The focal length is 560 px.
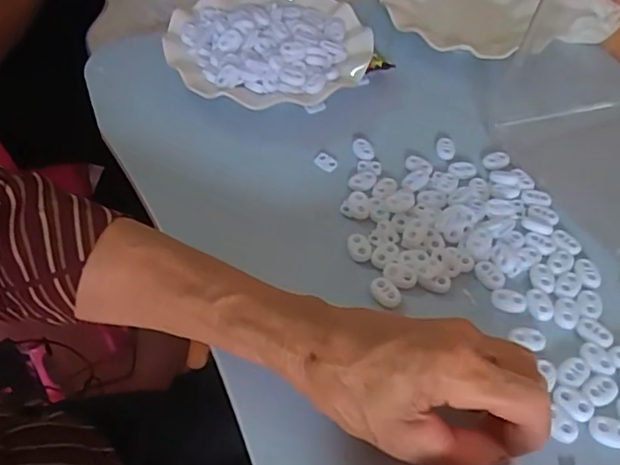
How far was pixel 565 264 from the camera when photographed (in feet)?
1.230

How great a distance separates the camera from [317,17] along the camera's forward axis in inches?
21.21

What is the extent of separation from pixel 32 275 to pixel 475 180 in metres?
0.310

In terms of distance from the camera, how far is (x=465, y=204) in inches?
15.93

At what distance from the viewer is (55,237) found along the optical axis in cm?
32.5

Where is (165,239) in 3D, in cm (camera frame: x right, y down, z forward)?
(-8.5, 0.4, 33.3)

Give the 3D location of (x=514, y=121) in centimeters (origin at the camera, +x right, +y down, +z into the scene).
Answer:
(16.7, -9.1, 45.5)

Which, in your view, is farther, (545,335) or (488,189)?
(488,189)

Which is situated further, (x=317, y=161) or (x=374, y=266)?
(x=317, y=161)

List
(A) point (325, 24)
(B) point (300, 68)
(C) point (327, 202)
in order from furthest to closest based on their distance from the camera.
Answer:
(A) point (325, 24), (B) point (300, 68), (C) point (327, 202)

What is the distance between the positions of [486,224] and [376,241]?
0.257 ft

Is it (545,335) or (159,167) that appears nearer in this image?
(545,335)

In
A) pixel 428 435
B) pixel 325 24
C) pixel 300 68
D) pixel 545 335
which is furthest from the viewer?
pixel 325 24

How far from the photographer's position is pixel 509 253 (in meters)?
0.380

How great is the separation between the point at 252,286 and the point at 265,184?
136 millimetres

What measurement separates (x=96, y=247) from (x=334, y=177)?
188 mm

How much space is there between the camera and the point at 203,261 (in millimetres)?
325

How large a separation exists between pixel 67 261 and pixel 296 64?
26.3 cm

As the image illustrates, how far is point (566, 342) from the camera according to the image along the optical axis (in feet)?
1.105

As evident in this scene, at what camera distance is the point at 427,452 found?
0.251 m

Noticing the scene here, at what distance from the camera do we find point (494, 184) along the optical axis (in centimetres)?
42.3

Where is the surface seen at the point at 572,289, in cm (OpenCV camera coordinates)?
(17.1, 3.7, 36.3)

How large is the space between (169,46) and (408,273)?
11.88 inches
